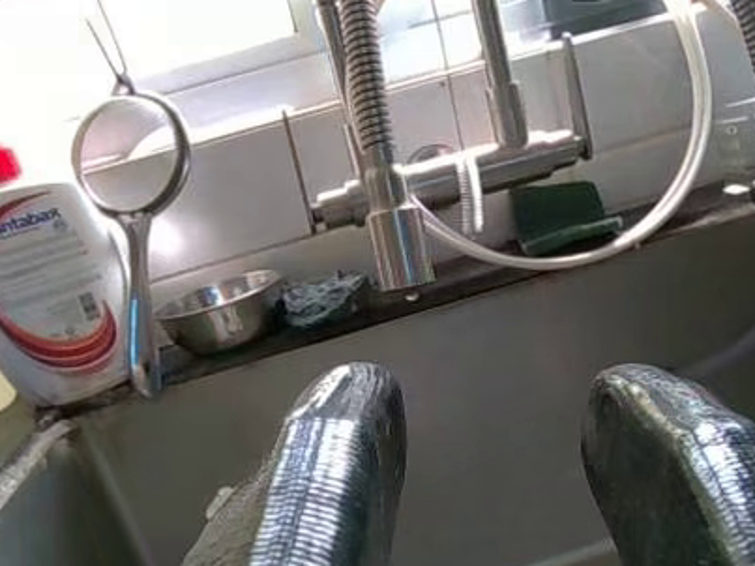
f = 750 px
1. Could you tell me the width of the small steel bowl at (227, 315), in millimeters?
roughly 73 mm
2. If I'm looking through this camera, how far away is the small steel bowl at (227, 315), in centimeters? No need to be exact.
roughly 46 cm
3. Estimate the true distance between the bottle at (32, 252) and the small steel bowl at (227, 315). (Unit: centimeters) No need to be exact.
roughly 12 cm
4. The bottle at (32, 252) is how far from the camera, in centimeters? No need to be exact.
roughly 44 cm
